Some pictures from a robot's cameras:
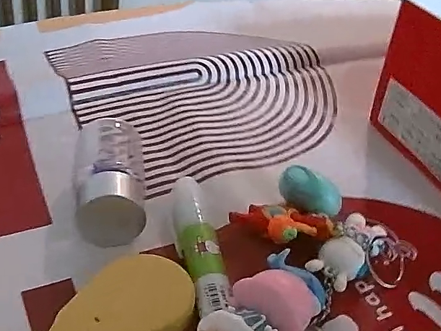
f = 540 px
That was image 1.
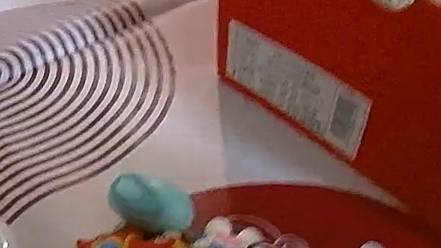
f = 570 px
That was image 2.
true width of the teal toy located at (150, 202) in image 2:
1 in
